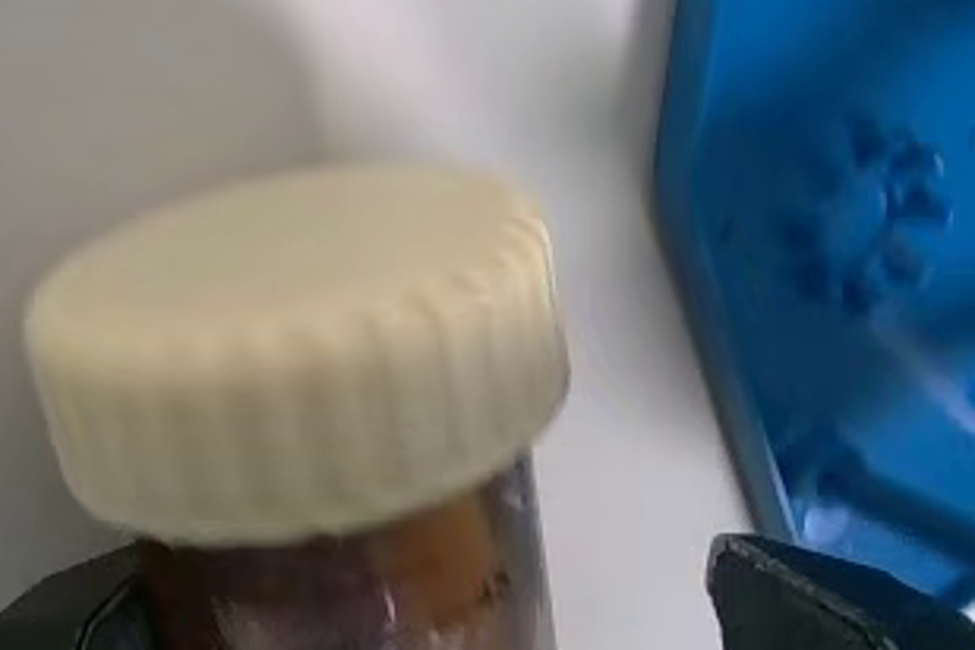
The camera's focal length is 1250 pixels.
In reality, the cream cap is 36 mm wide.
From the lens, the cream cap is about 76 mm away.
